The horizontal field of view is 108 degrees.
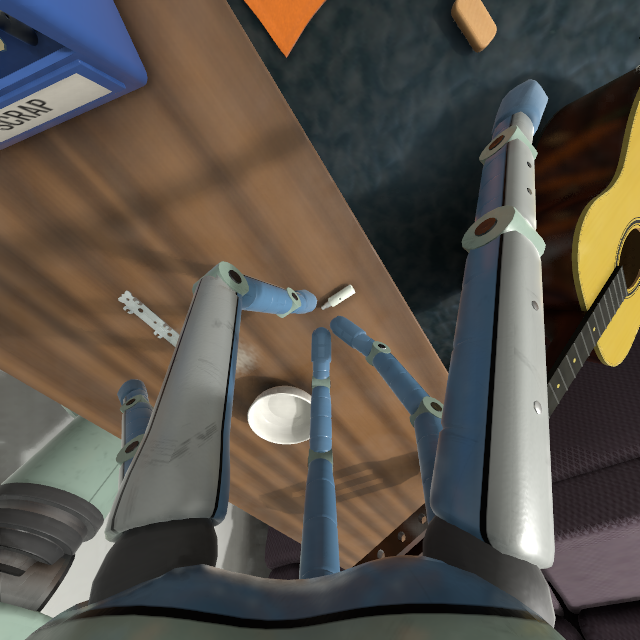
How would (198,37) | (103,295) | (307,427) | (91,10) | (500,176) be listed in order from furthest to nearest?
(307,427), (103,295), (198,37), (91,10), (500,176)

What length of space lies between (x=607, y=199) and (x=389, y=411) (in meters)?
0.431

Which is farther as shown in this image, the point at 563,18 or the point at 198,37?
the point at 563,18

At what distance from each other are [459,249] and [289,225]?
0.629 meters

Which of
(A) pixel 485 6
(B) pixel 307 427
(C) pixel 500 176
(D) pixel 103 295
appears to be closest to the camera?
(C) pixel 500 176

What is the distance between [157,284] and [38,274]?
0.358 ft

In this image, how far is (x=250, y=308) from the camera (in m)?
0.096

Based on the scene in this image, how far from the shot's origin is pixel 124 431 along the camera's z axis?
0.387 ft

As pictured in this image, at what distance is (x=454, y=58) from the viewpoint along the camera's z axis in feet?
1.552

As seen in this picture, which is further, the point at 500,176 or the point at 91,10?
the point at 91,10

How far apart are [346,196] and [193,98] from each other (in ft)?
1.600

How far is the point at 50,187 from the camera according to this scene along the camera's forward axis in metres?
0.183

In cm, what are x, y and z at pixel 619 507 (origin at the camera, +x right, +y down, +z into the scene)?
(60.3, 37.7, 46.5)

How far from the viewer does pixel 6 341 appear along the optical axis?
0.825ft

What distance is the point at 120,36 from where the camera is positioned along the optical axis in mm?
133

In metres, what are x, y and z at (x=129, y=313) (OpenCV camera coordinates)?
(-0.188, -0.006, 0.229)

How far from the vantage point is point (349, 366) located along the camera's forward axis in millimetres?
265

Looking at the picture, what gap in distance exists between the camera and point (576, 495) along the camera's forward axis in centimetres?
50.9

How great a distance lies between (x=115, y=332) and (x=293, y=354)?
0.190 meters

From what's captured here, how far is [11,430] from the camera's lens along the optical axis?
0.609 m

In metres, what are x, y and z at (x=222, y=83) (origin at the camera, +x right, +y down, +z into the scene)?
(-0.065, -0.158, 0.155)

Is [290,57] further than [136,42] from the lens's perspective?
Yes

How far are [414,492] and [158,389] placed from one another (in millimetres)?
424
